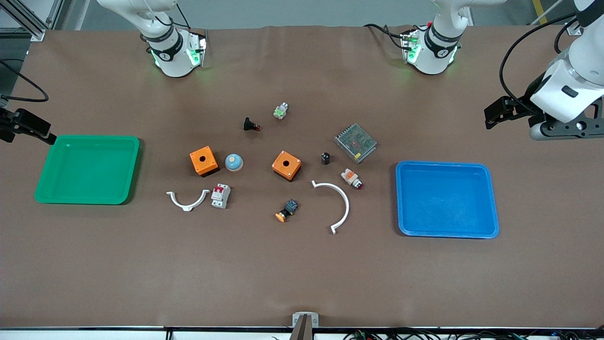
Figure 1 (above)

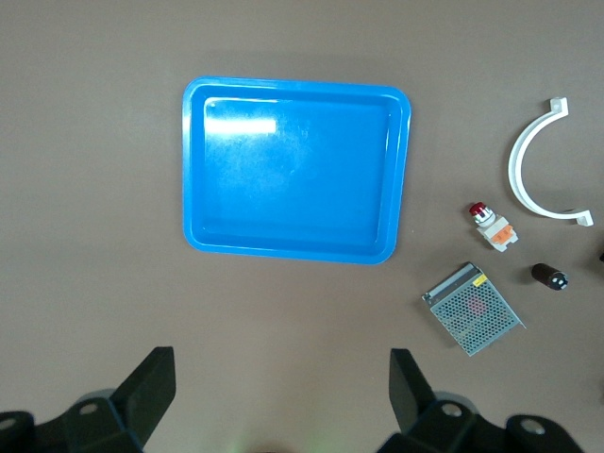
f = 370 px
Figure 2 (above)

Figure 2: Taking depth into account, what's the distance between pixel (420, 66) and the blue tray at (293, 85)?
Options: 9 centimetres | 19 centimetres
19 centimetres
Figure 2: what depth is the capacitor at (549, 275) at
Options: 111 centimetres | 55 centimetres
55 centimetres
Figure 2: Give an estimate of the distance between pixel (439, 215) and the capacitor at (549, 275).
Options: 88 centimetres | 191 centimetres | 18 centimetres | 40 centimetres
18 centimetres
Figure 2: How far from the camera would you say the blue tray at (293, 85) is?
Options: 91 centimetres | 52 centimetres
52 centimetres
